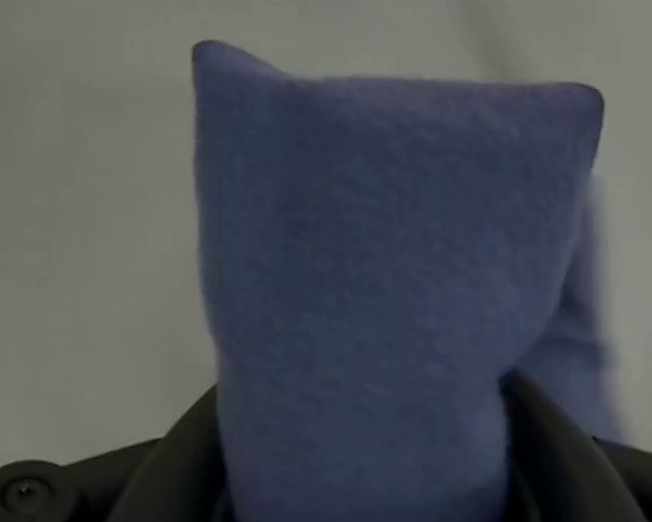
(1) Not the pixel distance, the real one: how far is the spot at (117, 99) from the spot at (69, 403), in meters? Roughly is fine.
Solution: The distance is about 0.14 m.
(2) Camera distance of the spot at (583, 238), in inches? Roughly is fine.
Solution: Close to 9 in.
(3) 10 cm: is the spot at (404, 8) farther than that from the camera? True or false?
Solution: true
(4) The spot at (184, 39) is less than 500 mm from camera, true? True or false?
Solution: true
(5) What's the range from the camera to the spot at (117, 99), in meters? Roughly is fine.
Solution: 0.19 m or so.
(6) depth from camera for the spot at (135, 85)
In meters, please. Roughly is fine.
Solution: About 0.20 m from the camera.
